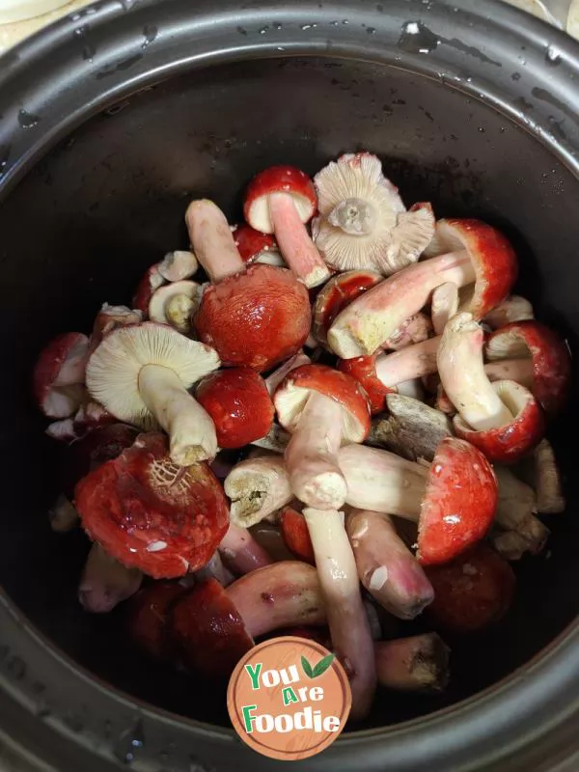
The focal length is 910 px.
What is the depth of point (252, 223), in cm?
41.1
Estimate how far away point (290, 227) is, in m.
0.40
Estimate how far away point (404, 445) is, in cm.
38.1
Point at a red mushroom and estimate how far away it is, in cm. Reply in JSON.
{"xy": [419, 282], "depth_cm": 38.2}
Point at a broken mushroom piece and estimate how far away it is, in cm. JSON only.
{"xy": [344, 604], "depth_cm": 34.3}
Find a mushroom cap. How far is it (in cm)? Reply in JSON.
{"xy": [154, 510], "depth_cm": 32.1}
